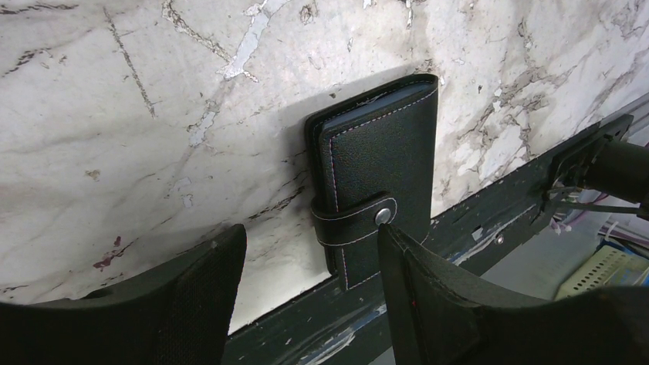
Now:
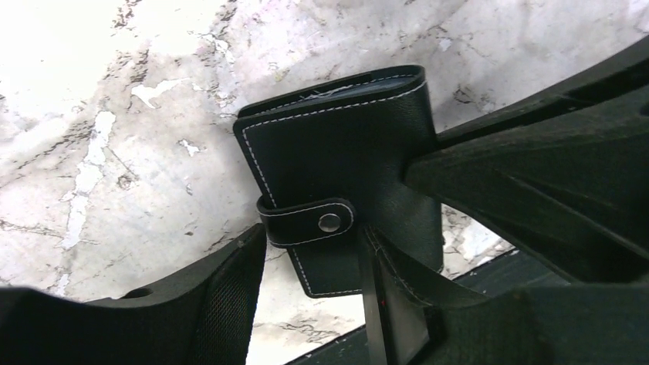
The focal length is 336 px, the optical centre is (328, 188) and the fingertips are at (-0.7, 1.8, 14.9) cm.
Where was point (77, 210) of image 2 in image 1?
[254, 31]
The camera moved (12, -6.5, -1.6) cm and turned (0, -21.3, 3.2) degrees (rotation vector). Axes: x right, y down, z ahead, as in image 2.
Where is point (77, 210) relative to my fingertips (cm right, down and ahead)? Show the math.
Same point in image 1: (254, 31)
Lens distortion: small
With the camera's turn undone = (254, 31) rotated by (0, 21.3, -3.2) degrees = (372, 34)
Disparity in x = 372 - 77 = 295 px
Pixels from centre = 372 - 328 = 44 px
Depth = (focal length * move right - pixels from centre * move ahead) / disparity = (336 * 12 - 44 * (-1.6)) / 295 = (4032 - (-70.4)) / 295 = 4102.4 / 295 = 13.9 cm
Right of the camera = (x - centre x) * depth / focal length = (77 - 328) * 13.9 / 336 = -10.4 cm
Down from the camera = (y - centre y) * depth / focal length = (210 - 188) * 13.9 / 336 = 0.9 cm
Offset = (right, down, depth) - fingertips = (-10.4, 0.9, 13.9) - (-0.7, 1.8, 14.9) = (-9.7, -0.9, -1.0) cm
Between the fingers? no
